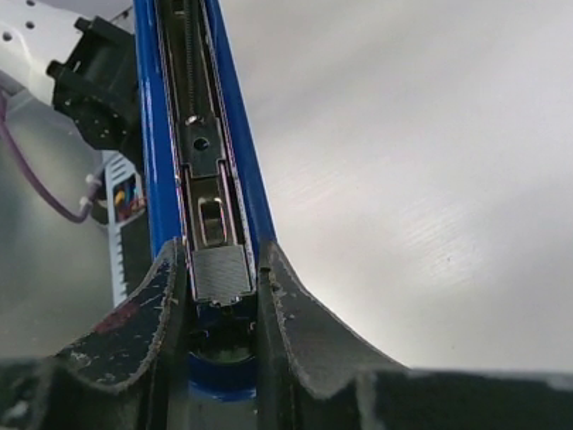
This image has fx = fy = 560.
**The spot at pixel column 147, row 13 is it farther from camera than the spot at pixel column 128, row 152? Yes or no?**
no

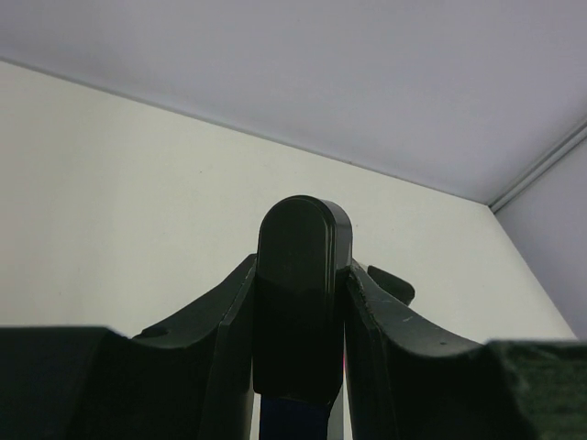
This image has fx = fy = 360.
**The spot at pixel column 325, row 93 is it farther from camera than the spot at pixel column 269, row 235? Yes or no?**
yes

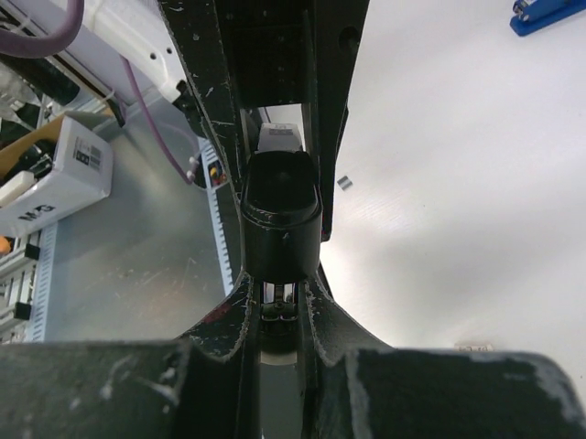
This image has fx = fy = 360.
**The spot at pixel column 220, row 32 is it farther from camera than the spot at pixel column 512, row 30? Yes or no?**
no

